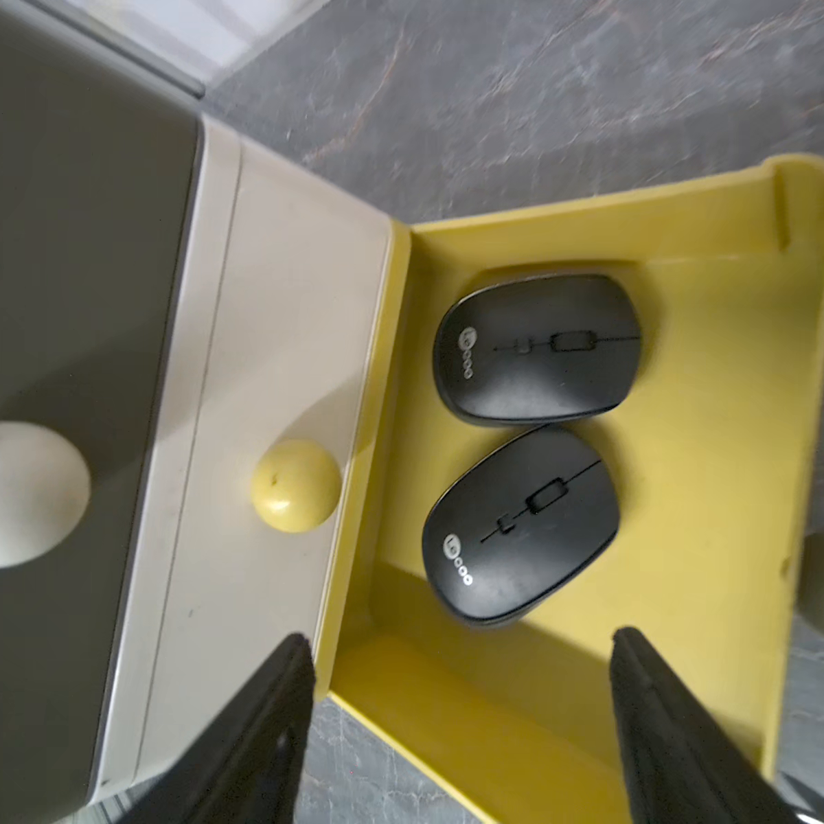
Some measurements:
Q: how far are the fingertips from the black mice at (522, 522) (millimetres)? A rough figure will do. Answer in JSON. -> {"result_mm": 92}
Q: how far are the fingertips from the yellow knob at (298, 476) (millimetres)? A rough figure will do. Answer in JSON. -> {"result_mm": 77}
